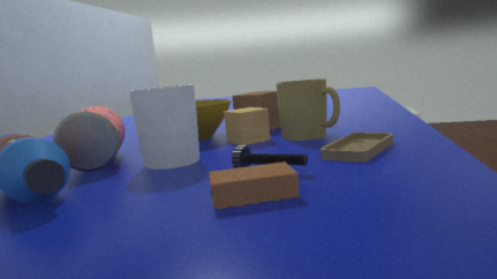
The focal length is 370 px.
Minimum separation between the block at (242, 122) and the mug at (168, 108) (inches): 2.9
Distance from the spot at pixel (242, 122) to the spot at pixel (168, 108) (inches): 5.2
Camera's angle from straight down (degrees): 80
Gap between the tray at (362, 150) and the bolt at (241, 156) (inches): 2.0
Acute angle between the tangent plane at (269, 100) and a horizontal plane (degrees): 90
